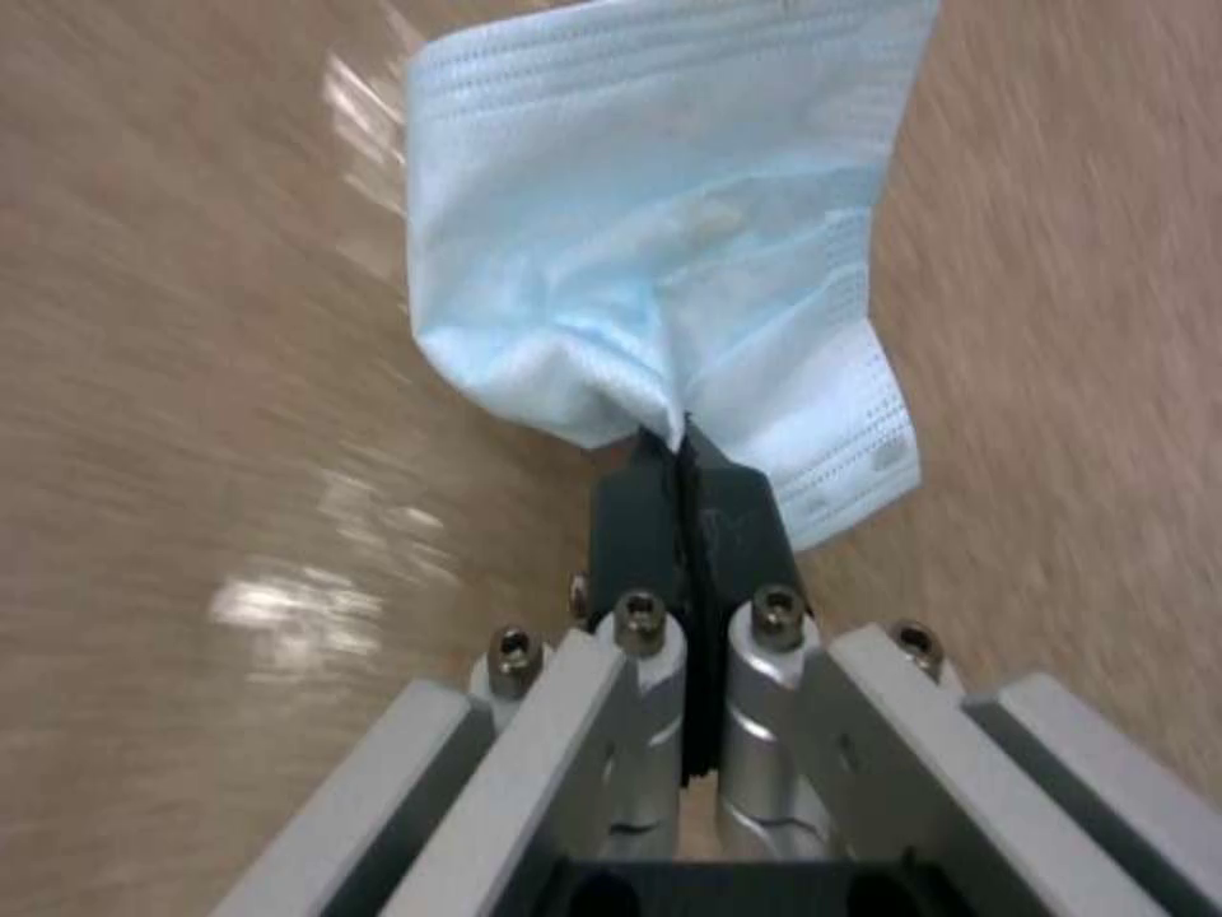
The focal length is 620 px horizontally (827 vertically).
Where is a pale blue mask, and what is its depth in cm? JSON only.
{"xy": [647, 176], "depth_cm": 13.6}
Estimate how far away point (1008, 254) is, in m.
0.230
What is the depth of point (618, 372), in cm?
13.7
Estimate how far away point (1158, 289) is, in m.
0.247
